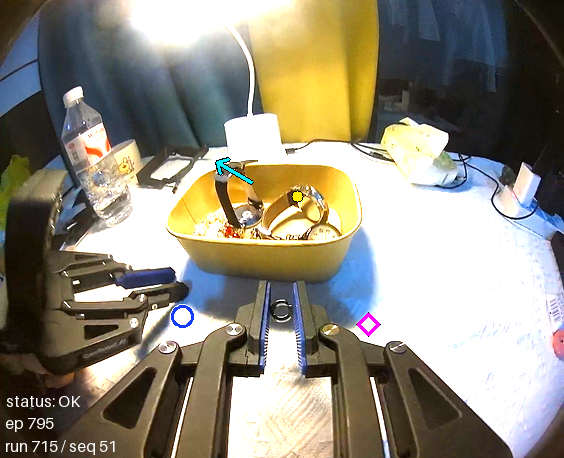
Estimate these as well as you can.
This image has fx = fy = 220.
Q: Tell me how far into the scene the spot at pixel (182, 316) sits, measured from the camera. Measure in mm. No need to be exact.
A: 161 millimeters
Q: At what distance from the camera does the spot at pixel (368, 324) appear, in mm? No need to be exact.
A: 143 millimeters
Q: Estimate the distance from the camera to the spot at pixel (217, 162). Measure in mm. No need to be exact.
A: 376 millimeters
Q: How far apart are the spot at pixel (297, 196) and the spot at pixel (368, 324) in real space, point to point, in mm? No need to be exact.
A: 136 millimeters
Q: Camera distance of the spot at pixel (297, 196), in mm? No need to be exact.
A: 213 millimeters
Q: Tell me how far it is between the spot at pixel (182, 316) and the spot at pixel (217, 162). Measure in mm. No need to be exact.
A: 297 millimeters
